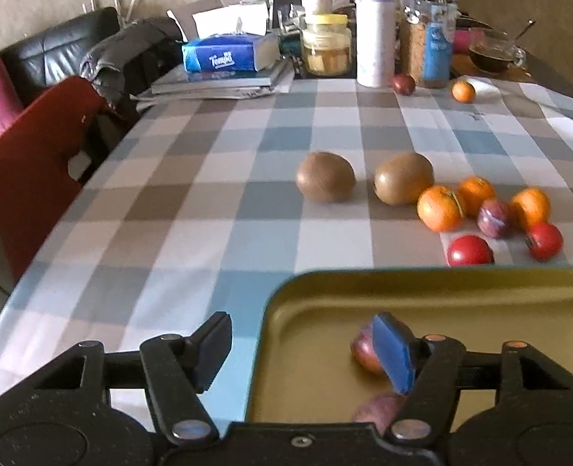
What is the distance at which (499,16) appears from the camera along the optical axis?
4.362 feet

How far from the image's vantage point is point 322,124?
498mm

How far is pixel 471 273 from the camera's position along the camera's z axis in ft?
0.815

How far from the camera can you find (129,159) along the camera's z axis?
1.576 feet

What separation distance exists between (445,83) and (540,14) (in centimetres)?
141.7

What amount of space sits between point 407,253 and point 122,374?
266 mm

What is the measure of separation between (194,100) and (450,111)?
0.426m

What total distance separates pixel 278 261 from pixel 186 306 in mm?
86

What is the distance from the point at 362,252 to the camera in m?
0.315

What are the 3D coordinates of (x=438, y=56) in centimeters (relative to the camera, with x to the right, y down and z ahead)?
(25.0, -29.4, 53.3)

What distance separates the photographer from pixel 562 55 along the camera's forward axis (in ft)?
4.470

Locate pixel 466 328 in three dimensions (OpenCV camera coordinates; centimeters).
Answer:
(13.0, 6.9, 24.2)

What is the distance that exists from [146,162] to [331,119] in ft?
0.855

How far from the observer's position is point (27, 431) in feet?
0.164

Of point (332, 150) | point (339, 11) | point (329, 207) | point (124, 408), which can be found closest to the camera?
point (124, 408)

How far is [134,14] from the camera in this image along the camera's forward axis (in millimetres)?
1546

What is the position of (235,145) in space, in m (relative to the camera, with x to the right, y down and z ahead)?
(-0.067, -0.114, 0.473)

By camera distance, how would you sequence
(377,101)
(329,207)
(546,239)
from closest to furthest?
(546,239) → (329,207) → (377,101)

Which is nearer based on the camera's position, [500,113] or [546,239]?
[546,239]

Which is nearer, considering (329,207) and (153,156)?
(329,207)

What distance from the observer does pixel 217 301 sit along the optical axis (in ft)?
0.951

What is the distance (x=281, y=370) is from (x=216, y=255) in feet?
0.429

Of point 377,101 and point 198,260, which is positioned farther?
point 377,101
